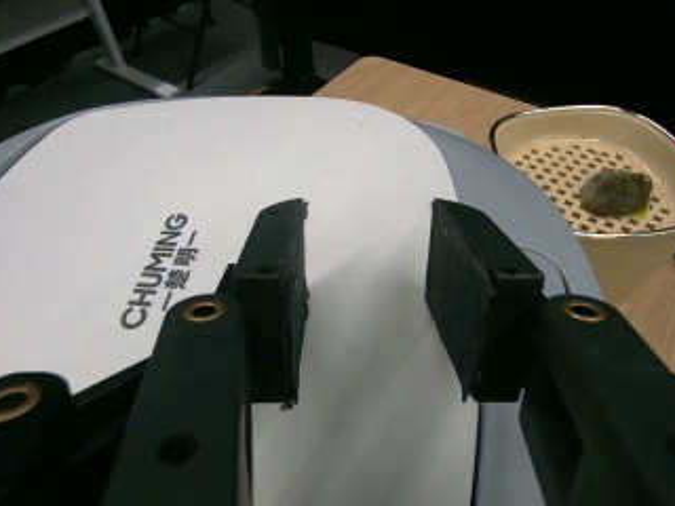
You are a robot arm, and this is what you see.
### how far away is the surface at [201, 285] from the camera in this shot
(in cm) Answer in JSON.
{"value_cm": 10.6}

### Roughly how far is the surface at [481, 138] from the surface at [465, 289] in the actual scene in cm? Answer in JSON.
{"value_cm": 52.5}

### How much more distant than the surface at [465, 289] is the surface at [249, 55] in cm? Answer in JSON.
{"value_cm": 192.2}

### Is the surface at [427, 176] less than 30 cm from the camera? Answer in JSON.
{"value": true}

